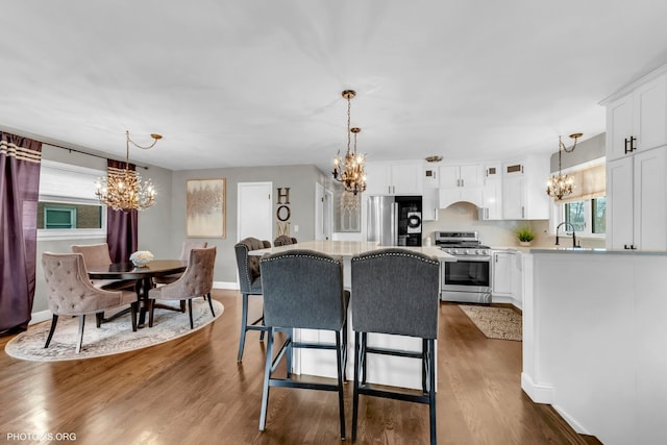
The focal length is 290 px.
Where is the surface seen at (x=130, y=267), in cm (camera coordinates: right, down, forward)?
(-251, 56, 356)

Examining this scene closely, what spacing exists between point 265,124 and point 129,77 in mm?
1299

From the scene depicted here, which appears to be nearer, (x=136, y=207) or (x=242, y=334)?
(x=242, y=334)

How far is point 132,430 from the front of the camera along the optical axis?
67.7 inches

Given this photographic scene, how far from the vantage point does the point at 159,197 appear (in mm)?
5469

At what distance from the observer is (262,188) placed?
5.43 metres

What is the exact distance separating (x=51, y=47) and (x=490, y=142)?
442cm

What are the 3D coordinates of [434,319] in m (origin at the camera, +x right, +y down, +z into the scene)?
(0.56, 0.54, 1.61)

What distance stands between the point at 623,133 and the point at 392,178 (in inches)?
118

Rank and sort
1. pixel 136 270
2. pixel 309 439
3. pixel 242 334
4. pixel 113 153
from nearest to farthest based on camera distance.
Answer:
pixel 309 439 < pixel 242 334 < pixel 136 270 < pixel 113 153

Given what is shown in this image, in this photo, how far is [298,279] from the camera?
66.7 inches

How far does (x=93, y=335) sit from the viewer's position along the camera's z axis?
10.5ft

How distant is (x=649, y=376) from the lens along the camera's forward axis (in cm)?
165

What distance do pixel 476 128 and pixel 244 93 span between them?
2.60 m

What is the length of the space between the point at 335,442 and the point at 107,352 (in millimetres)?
2445

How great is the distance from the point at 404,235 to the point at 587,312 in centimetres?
317

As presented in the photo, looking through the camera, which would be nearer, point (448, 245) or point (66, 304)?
point (66, 304)

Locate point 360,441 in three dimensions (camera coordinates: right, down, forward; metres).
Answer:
(0.15, 1.25, 1.64)

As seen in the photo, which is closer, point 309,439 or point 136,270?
point 309,439

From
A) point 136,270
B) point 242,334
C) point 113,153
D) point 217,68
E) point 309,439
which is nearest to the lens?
point 309,439

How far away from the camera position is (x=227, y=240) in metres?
5.59

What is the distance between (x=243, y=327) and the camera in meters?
2.68

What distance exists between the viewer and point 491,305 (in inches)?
175
